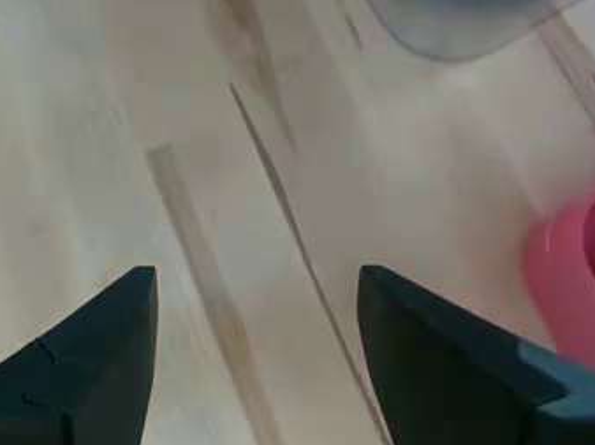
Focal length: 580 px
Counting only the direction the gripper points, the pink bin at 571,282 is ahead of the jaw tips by 0.05 meters.
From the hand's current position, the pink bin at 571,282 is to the right.
